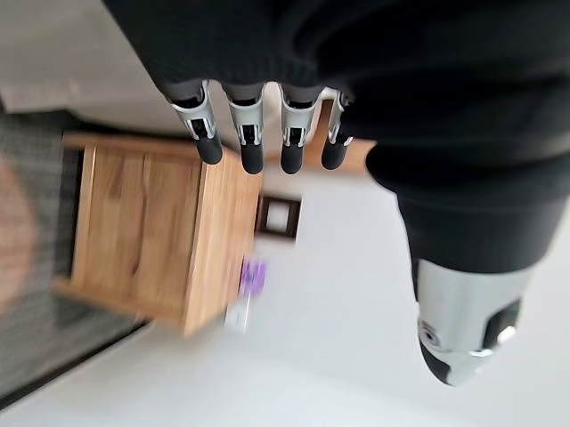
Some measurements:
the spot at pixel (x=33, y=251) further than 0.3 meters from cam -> yes
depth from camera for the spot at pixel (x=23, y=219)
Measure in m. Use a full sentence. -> From where the picture was taken, the spot at pixel (x=23, y=219) is about 0.610 meters away.
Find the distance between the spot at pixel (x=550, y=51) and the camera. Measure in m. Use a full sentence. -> From the viewpoint of this photo, the spot at pixel (x=550, y=51) is 0.042 meters away.
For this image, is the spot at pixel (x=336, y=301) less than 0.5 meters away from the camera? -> no
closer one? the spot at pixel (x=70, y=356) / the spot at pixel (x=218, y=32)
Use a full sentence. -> Looking at the spot at pixel (x=70, y=356) and the spot at pixel (x=218, y=32), what sits nearer the lens is the spot at pixel (x=218, y=32).
